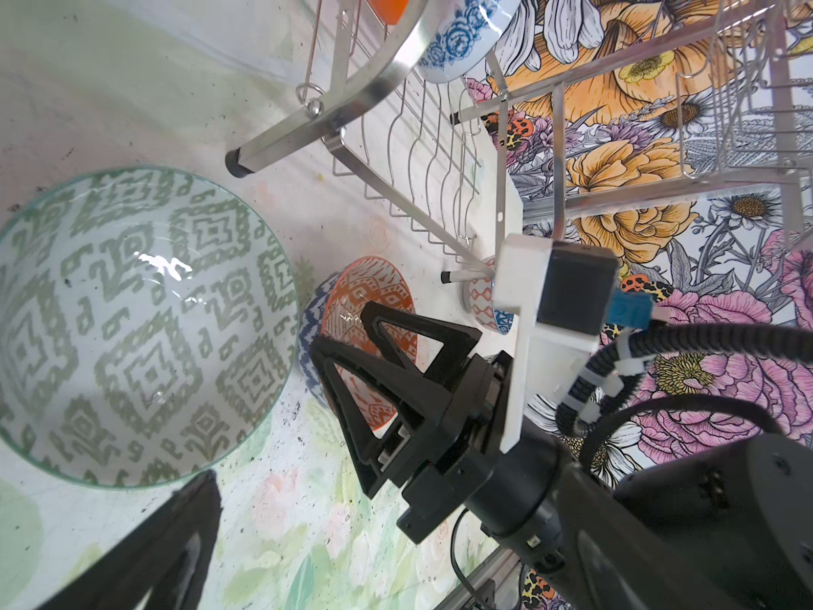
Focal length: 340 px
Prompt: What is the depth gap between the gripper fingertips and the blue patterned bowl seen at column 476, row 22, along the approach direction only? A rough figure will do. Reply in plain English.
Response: The approach-axis offset between the TCP and the blue patterned bowl seen at column 476, row 22 is 26 centimetres.

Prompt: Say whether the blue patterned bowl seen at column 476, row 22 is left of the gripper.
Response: nope

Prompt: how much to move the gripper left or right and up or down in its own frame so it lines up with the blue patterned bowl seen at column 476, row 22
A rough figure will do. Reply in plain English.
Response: The alignment correction needed for the blue patterned bowl seen at column 476, row 22 in the end effector's frame is 7 centimetres to the right and 14 centimetres up.

